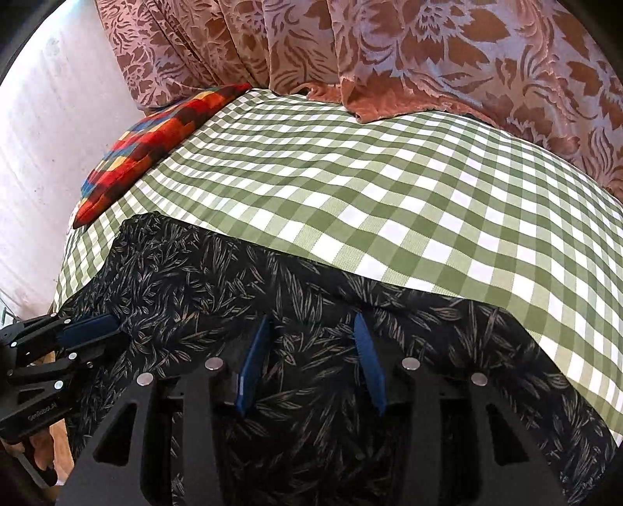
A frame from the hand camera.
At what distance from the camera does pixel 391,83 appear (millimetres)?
233mm
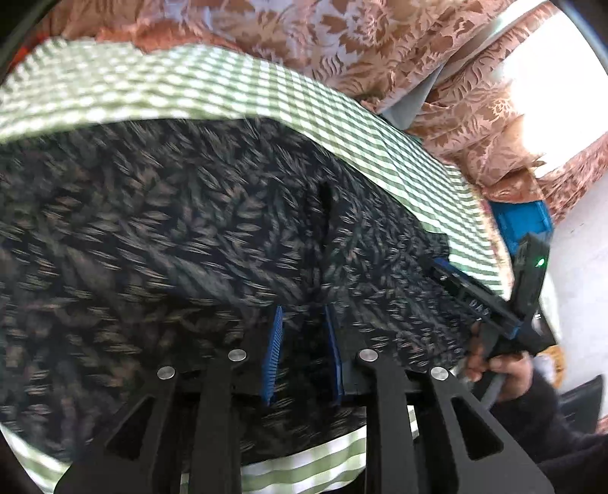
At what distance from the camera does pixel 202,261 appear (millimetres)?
112mm
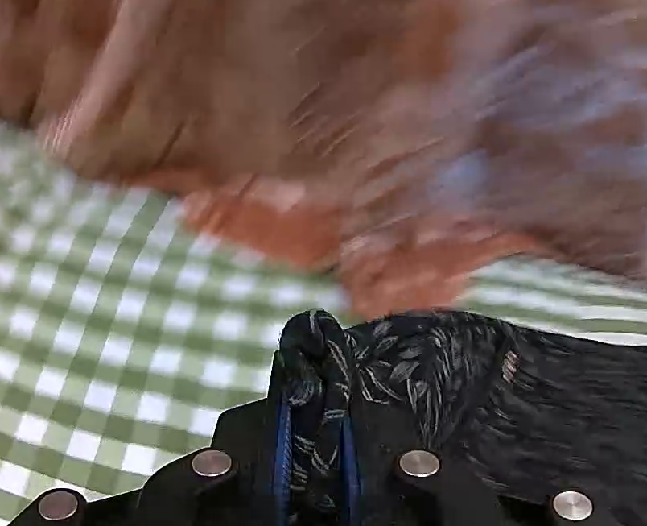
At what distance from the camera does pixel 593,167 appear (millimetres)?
324mm
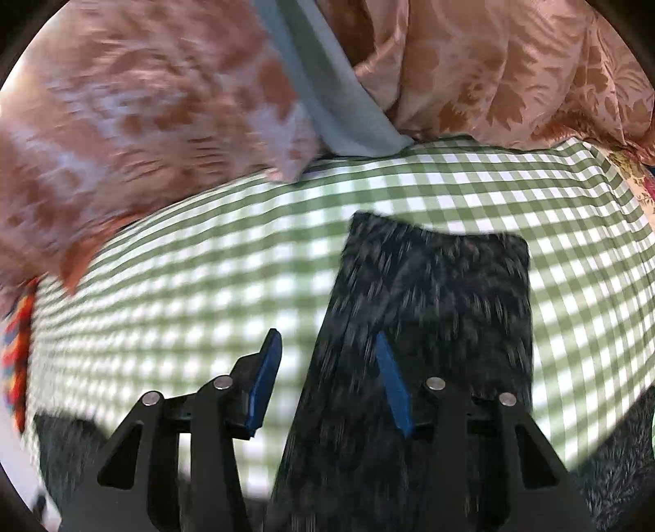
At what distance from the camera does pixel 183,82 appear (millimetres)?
159mm
